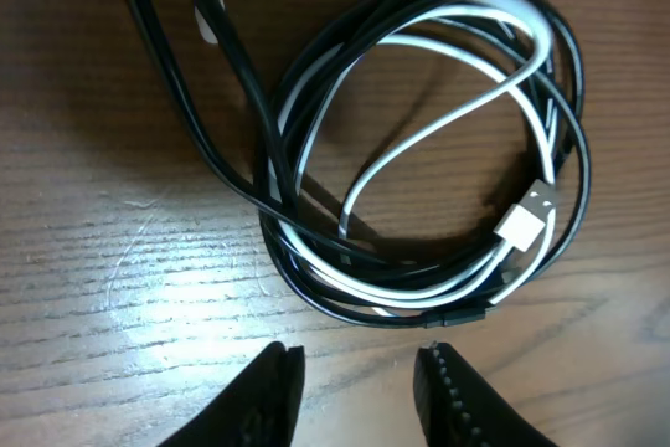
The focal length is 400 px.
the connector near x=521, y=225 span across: 14 mm.
